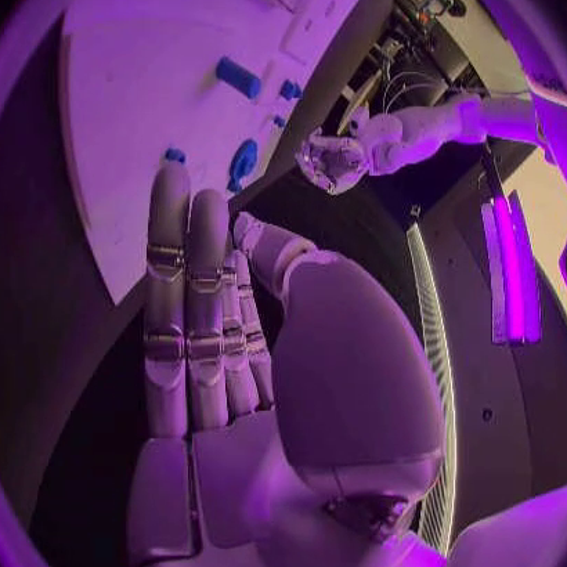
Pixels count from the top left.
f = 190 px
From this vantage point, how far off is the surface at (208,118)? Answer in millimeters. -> Roughly 159 mm
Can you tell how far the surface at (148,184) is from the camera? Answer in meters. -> Roughly 0.143 m
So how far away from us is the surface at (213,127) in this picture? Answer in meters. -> Roughly 0.179 m
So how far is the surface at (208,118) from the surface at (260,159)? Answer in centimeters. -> Roughly 24.3 cm
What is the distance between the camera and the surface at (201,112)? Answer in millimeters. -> Roughly 145 mm
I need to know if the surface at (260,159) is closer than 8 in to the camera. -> No
